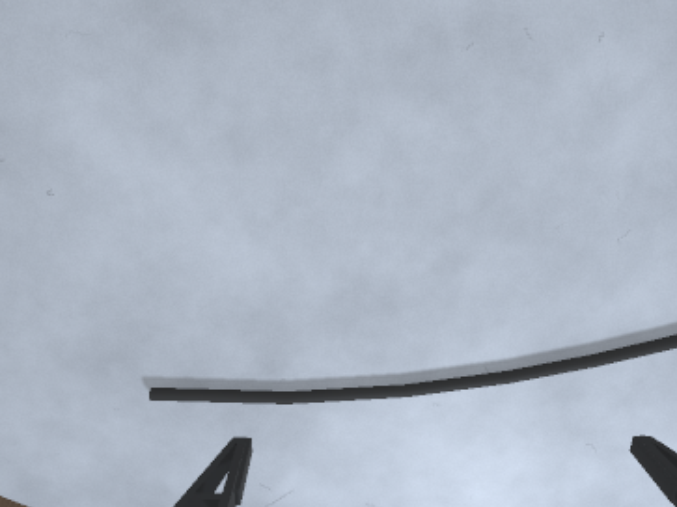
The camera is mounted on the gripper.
Tell me how far into the scene the spot at (101, 299) sits, measured from the camera. Report lengths in cm. A rough figure will do. -> 24 centimetres.
What's the distance from my viewpoint to the spot at (286, 379) in cm? A rough figure will do. -> 25 centimetres.
Depth estimate for the spot at (140, 342), please. Report lengths in cm. A rough figure will do. -> 25 centimetres.
